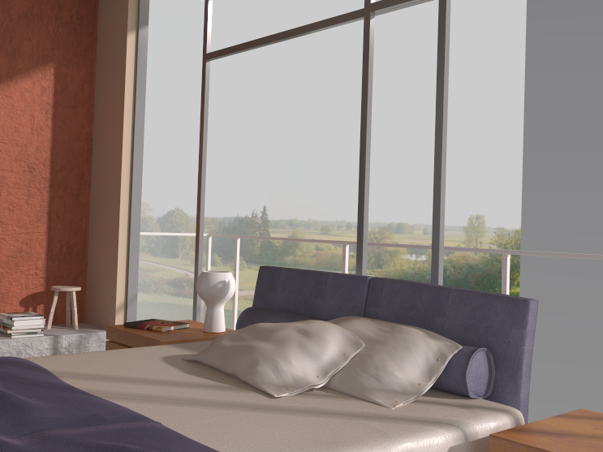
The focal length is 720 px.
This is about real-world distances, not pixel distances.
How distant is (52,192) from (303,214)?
55.4ft

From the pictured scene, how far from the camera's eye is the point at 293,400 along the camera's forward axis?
2.54 metres

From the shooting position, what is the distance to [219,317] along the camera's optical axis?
408 cm

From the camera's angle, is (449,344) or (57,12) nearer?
(449,344)

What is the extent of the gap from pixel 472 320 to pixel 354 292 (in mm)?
681

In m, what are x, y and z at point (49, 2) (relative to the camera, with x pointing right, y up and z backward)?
(-2.13, 1.90, -6.09)

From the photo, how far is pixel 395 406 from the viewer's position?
8.13ft

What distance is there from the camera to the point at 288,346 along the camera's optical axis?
2.83m

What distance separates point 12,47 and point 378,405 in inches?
188

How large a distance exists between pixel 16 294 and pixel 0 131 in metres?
1.35

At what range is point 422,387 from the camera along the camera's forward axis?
2596 mm

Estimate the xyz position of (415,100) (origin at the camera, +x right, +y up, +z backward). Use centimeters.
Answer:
(368, 404, -2294)

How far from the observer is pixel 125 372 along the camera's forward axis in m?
2.92

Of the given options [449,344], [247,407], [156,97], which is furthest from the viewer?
[156,97]

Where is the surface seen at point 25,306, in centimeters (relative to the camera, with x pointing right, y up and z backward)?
(-229, -67, -604)

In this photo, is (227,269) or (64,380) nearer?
(64,380)

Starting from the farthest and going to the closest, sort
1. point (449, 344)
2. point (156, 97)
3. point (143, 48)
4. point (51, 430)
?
point (156, 97), point (143, 48), point (449, 344), point (51, 430)

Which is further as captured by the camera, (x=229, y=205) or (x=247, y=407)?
(x=229, y=205)

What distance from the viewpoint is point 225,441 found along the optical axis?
2.05 meters

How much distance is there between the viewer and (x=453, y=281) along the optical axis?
23.0 metres

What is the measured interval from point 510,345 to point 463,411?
383 millimetres

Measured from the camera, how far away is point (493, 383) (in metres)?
2.72

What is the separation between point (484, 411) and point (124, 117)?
4.33 m
